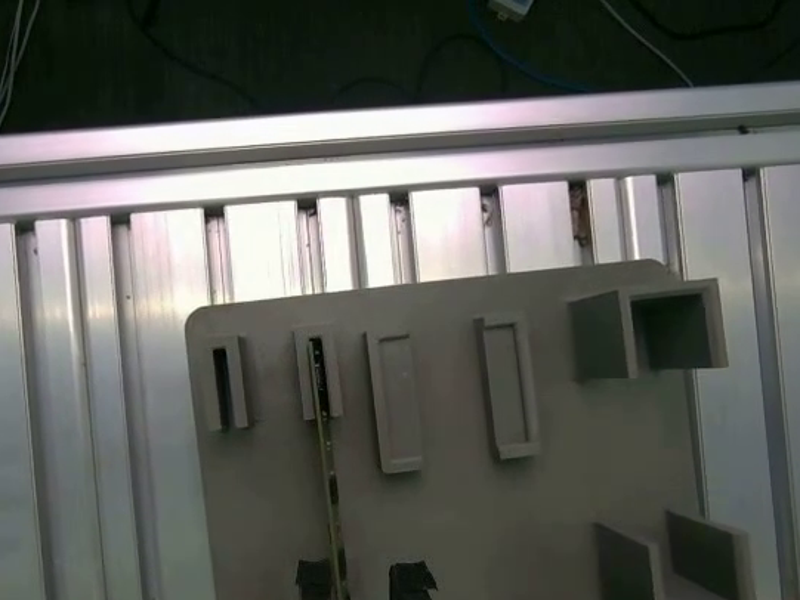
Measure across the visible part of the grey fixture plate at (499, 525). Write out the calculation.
Physical size: about 20.7 cm
Edges: (208, 520), (695, 473)
Size in pixels = sqrt((695 - 208)^2 + (520 - 473)^2) = 489 px
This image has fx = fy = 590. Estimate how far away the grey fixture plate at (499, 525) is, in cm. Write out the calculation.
Depth = focal length * physical size / size in pixels = 590 * 20.7 / 489 = 25.0 cm
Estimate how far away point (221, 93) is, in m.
1.06
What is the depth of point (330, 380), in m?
0.22
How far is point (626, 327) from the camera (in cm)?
20.8
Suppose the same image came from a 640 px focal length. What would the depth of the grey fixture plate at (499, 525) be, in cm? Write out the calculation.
Depth = focal length * physical size / size in pixels = 640 * 20.7 / 489 = 27.1 cm
